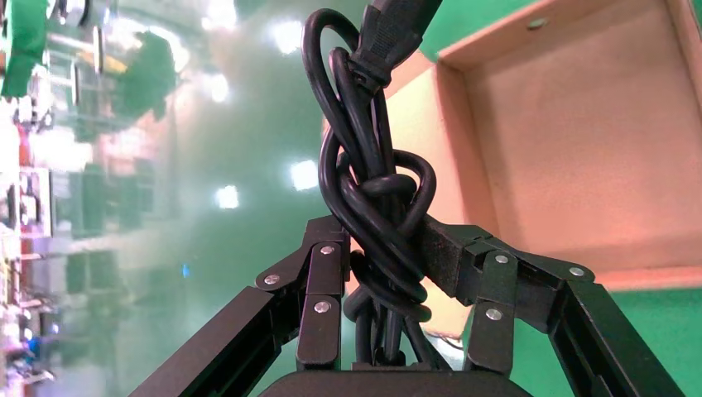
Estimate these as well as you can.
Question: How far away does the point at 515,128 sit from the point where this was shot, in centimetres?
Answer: 33.8 cm

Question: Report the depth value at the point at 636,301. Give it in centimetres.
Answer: 28.7 cm

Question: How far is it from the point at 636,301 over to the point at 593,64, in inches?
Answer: 7.8 in

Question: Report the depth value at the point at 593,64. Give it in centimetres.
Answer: 29.9 cm

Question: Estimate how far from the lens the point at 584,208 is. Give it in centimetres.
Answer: 30.6 cm

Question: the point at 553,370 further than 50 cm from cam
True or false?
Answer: false

